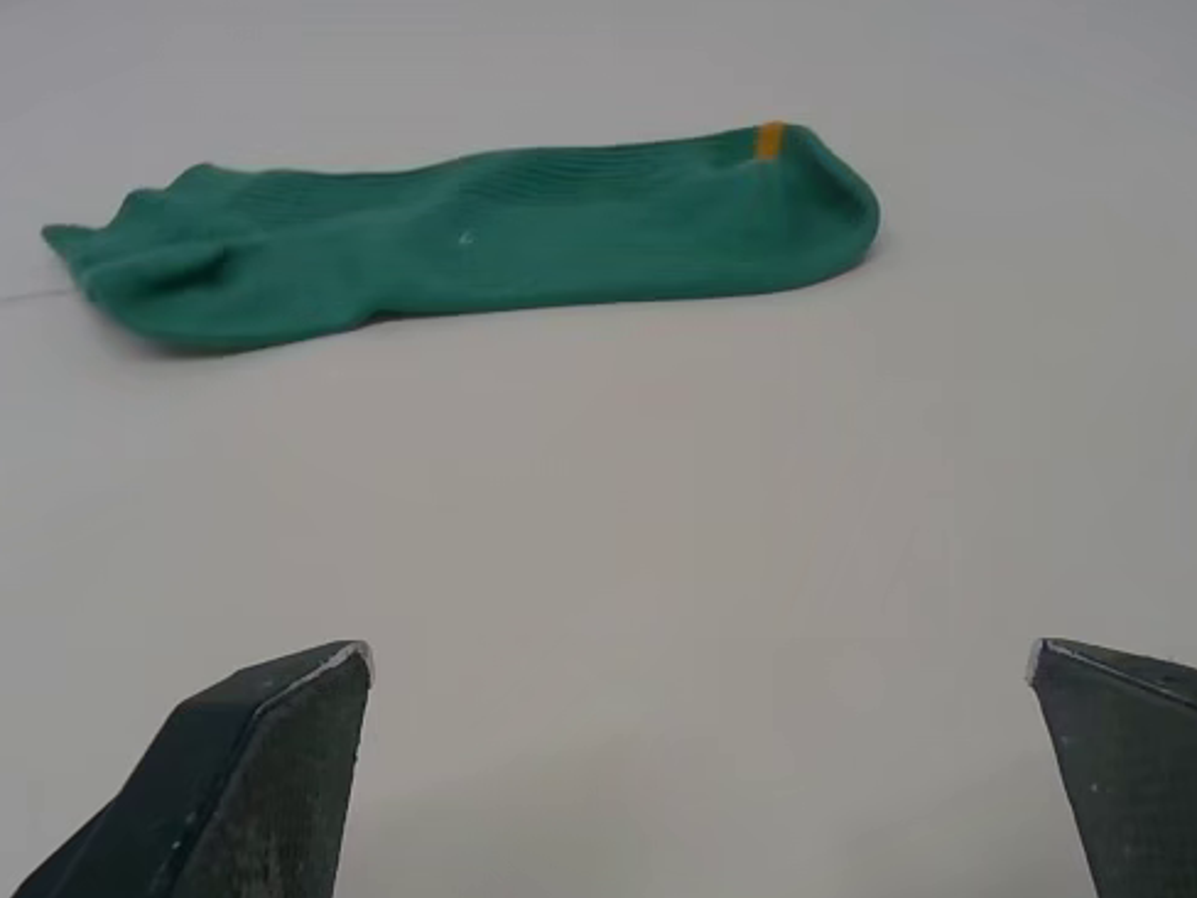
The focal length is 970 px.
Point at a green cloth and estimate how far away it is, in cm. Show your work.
Pixel: (219, 258)
Endpoints: (69, 268), (876, 208)
Size in the image = sqrt((876 - 69)^2 + (268 - 208)^2) = 809 px
True size ≈ 22.3 cm
Distance = focal length * true size / size in the image = 970 * 22.3 / 809 = 26.7 cm
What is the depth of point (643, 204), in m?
0.284
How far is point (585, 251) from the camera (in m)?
0.268
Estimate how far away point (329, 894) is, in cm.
8.8
